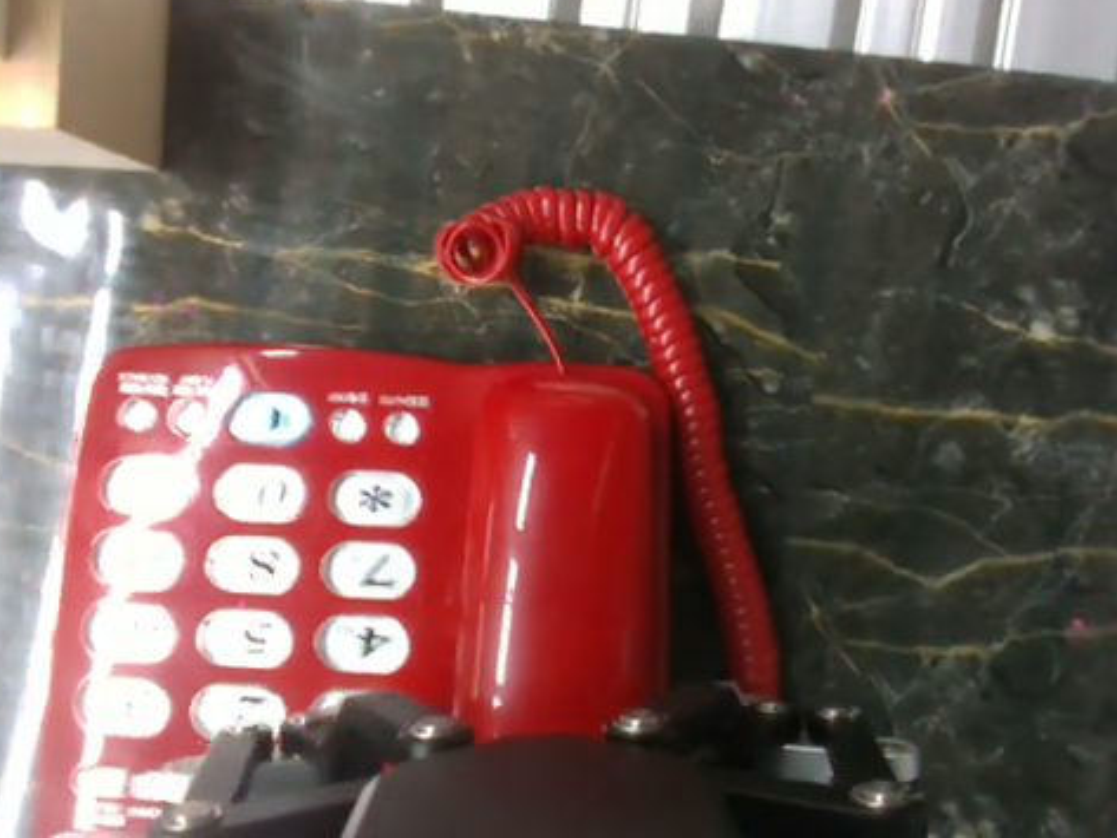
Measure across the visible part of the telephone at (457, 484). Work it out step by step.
Physical size ≈ 17.8 cm
Opposite edges: (64, 569), (715, 429)
Apparent size = √((715 - 64)² + (569 - 429)²) = 666 px
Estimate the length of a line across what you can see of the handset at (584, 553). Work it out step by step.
Physical size ≈ 5.2 cm
Opposite edges: (465, 551), (666, 556)
Apparent size = √((666 - 465)² + (556 - 551)²) = 201 px
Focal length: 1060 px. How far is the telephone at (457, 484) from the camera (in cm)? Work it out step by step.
Depth = focal length · physical size / apparent size = 1060 · 17.8 / 666 = 28.3 cm
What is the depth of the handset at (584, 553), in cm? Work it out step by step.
Depth = focal length · physical size / apparent size = 1060 · 5.2 / 201 = 27.4 cm
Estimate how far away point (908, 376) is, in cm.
30.4
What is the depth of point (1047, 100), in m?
0.299
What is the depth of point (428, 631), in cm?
27.4
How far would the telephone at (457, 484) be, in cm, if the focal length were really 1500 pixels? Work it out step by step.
Depth = focal length · physical size / apparent size = 1500 · 17.8 / 666 = 40.1 cm
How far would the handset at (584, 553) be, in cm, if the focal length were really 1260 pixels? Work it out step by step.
Depth = focal length · physical size / apparent size = 1260 · 5.2 / 201 = 32.6 cm
